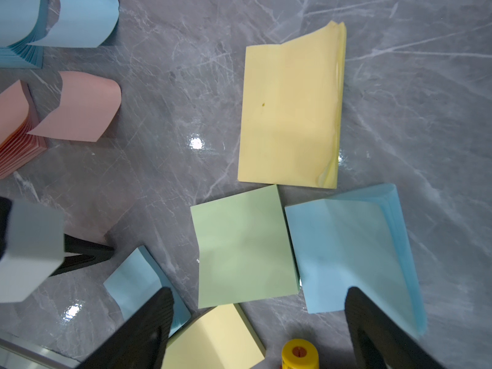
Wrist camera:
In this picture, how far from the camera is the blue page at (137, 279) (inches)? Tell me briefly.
Roughly 7.6 in from the viewpoint.
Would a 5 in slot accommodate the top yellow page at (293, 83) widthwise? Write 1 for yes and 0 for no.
1
